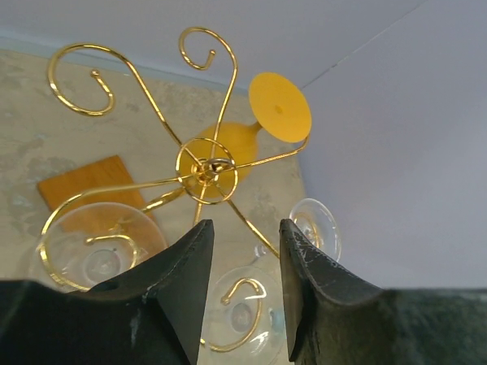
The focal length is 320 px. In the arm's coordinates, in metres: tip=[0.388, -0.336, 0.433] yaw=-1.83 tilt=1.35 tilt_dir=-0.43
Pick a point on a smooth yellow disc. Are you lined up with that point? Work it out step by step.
Smooth yellow disc: pixel (279, 104)
Going straight down, the gripper lands at: (80, 293)
Offset right in the image ~ 0.079 m
Offset up in the image ~ 0.149 m
Image right, in the arm's axes = (cos(yaw), sin(yaw)) = (cos(-1.83), sin(-1.83)) = (-0.256, -0.967)
Image up, in the arm's axes = (-sin(yaw), cos(yaw)) = (0.967, -0.256)
Move = offset right * image right + offset up * image up = 0.079 * (-0.256, -0.967) + 0.149 * (0.967, -0.256) = (0.124, -0.115) m
Target = tip + move = (0.388, -0.336) + (0.124, -0.115) = (0.512, -0.451) m
Distance to move = sqrt(0.124**2 + (-0.115)**2) = 0.169 m
Lined up (within 0.02 m)? 0.169 >= 0.02, so no
